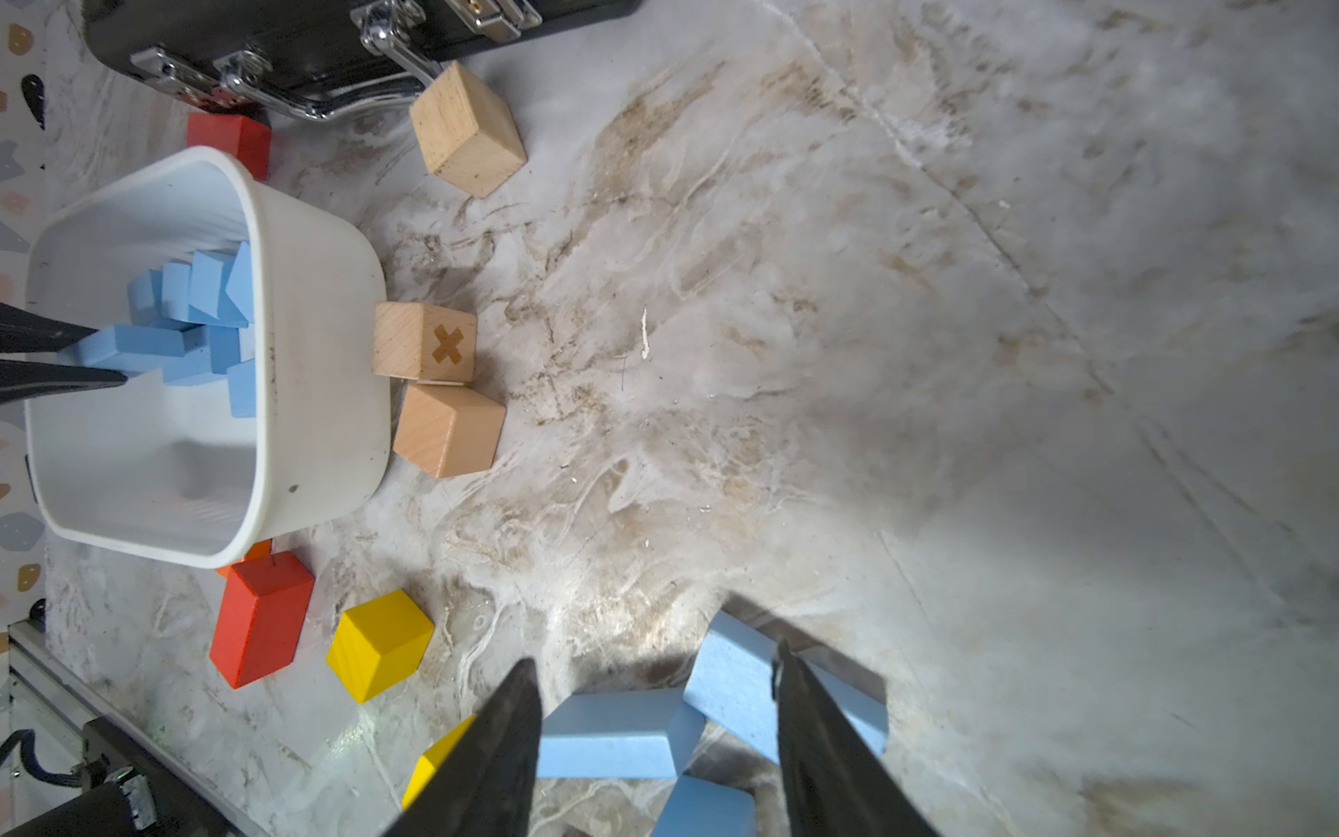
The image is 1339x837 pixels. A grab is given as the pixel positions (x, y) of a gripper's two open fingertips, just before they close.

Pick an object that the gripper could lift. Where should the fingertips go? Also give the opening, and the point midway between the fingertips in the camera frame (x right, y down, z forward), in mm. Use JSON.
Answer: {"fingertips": [[428, 195], [550, 87]], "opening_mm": 76, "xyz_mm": [-76, -110, 206]}

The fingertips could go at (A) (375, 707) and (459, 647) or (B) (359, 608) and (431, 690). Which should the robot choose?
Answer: B

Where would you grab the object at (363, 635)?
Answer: [[371, 589], [430, 676]]

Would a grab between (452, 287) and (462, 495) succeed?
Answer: Yes

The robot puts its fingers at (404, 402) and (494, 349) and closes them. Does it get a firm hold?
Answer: No

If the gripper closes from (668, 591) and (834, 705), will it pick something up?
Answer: Yes

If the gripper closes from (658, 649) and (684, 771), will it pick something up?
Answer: Yes

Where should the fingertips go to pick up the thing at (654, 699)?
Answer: [[672, 631], [704, 764]]

